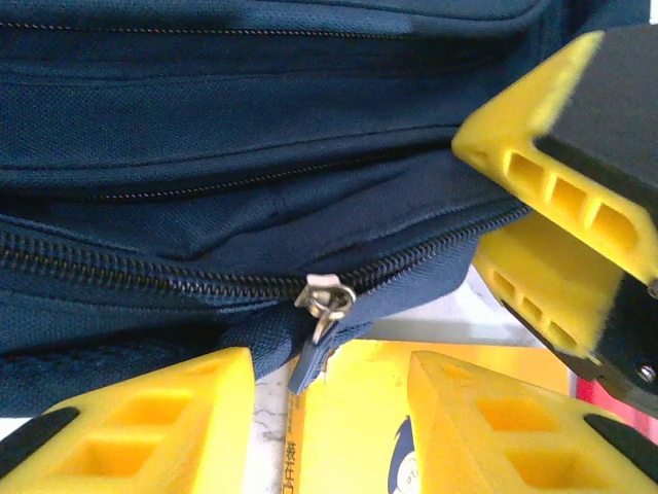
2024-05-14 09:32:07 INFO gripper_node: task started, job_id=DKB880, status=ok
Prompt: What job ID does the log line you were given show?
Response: The job ID in the log line is DKB880.

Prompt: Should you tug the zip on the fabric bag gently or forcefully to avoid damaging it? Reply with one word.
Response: Gently

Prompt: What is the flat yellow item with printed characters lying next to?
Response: It is lying next to the dark blue fabric bag.

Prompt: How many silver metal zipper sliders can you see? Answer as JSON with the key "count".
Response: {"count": 1}

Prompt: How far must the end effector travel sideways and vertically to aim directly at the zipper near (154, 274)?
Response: 3.7 cm to the left and 2.6 cm up

